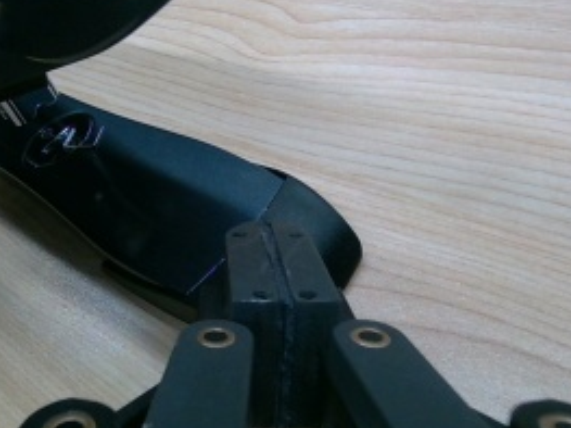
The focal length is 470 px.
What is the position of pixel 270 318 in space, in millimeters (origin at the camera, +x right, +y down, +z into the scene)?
(-3, 17, 75)

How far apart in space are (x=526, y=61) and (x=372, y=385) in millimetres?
150

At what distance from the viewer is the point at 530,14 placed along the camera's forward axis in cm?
18.7

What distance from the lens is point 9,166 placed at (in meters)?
0.158

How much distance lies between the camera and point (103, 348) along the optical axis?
0.405 ft

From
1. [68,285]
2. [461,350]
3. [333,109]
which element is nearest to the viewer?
[461,350]

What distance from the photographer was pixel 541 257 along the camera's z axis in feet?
0.412

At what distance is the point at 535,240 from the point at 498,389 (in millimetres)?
42

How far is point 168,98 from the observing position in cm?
19.0

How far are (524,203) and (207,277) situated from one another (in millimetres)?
89

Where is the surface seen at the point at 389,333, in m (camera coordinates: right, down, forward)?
(0.015, 0.018, 0.072)

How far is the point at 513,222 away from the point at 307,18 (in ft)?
0.417

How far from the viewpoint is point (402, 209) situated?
140 mm

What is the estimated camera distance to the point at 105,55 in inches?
8.66

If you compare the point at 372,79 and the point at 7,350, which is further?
the point at 372,79

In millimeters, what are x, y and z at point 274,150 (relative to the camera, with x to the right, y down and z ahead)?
(-4, -21, 162)

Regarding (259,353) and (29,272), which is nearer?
(259,353)

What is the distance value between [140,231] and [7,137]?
0.074 meters

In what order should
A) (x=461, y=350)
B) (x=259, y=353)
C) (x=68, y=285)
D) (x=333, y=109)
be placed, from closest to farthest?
1. (x=259, y=353)
2. (x=461, y=350)
3. (x=68, y=285)
4. (x=333, y=109)

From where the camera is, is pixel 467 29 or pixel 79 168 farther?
pixel 467 29

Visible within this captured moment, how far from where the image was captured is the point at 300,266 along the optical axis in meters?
0.086

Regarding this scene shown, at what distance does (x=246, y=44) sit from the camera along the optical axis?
0.674 ft

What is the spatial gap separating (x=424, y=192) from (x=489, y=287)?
0.110 ft
